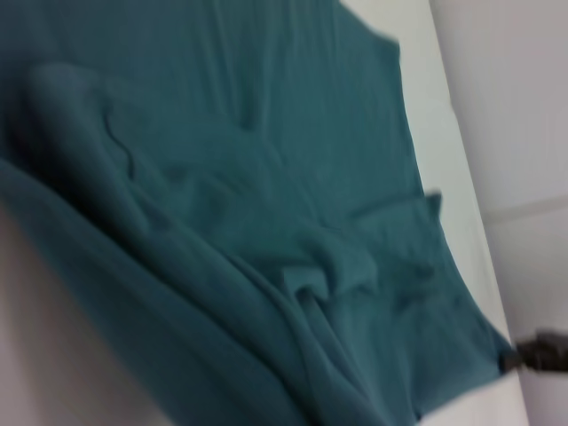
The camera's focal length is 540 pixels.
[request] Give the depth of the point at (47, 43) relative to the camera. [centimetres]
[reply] 22.8
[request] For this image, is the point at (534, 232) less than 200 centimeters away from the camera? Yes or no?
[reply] yes
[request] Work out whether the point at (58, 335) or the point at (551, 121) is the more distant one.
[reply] point at (551, 121)
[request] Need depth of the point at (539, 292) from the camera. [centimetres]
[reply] 84.7
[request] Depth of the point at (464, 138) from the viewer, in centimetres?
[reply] 91.1
